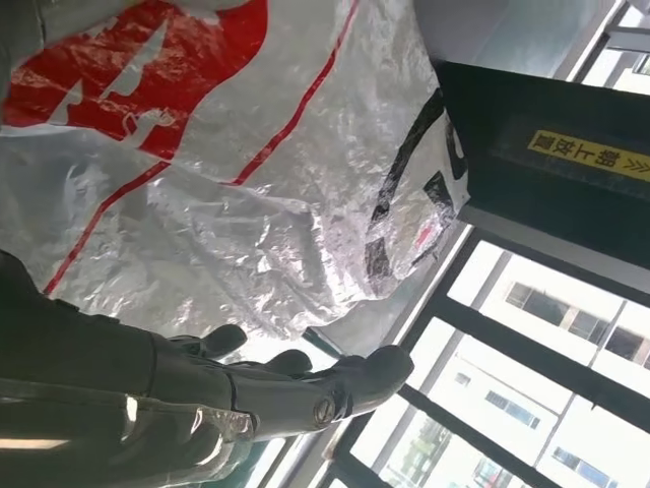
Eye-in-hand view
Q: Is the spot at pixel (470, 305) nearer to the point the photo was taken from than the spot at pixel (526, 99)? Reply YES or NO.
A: NO
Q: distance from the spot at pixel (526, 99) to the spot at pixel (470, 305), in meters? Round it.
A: Straight line: 1.8 metres.
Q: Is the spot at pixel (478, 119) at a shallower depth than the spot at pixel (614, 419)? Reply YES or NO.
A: YES
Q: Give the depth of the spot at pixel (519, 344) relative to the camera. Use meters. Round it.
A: Depth: 1.9 metres.
